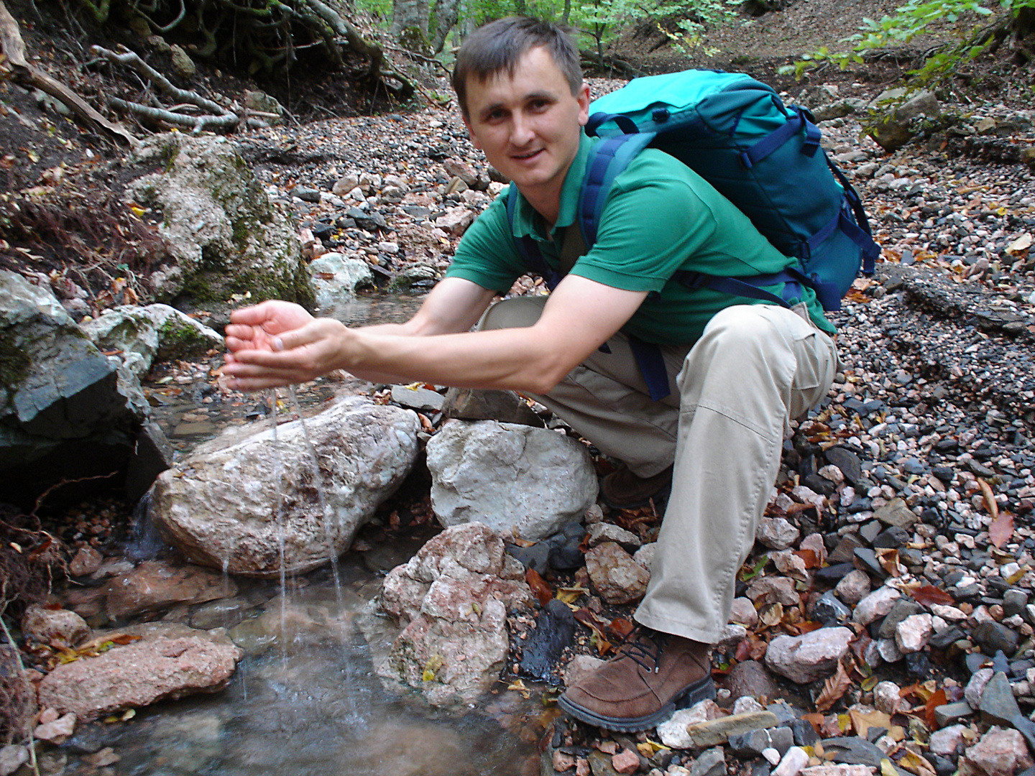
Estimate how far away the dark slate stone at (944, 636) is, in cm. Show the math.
Endpoints: (931, 646), (962, 629)
Physical size ≈ 11.4 cm
Apparent size = √((962 - 931)² + (646 - 629)²) = 35 px
Focal length ≈ 710 px
Depth = focal length · physical size / apparent size = 710 · 11.4 / 35 = 231.3 cm
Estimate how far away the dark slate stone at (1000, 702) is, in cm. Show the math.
Endpoints: (992, 676), (1011, 725)
Physical size ≈ 14.7 cm
Apparent size = √((1011 - 992)² + (725 - 676)²) = 53 px
Depth = focal length · physical size / apparent size = 710 · 14.7 / 53 = 196.9 cm
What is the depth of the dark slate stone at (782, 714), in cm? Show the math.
Endpoints: (775, 701), (788, 724)
Physical size ≈ 7.9 cm
Apparent size = √((788 - 775)² + (724 - 701)²) = 26 px
Depth = focal length · physical size / apparent size = 710 · 7.9 / 26 = 215.7 cm
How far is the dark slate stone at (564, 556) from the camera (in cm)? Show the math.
Endpoints: (549, 555), (584, 555)
Physical size ≈ 14.4 cm
Apparent size = 584 - 549 = 35 px
Depth = focal length · physical size / apparent size = 710 · 14.4 / 35 = 292.1 cm
